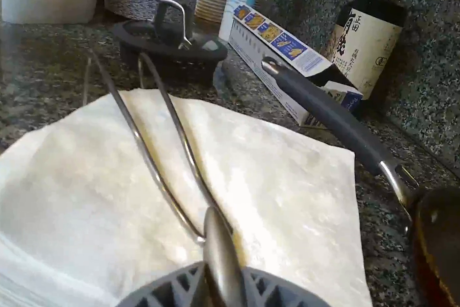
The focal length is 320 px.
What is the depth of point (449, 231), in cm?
23.4
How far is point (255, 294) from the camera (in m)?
0.099
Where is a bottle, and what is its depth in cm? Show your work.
Location: (373, 24)
Opposite edges: (348, 12), (399, 34)
Apparent size = √((399 − 348)² + (34 − 12)²) = 56 px
Real size ≈ 6.7 cm
Depth = focal length × real size / apparent size = 320 × 6.7 / 56 = 38.3 cm
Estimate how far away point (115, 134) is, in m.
0.176
